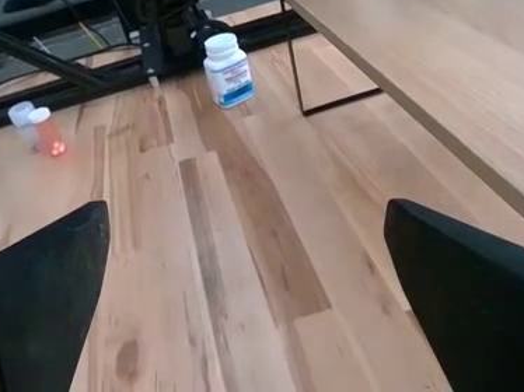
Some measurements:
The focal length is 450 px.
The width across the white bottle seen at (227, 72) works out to 5.3 centimetres.
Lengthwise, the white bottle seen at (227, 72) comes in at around 8.8 centimetres.
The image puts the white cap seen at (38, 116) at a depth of 55.3 centimetres.
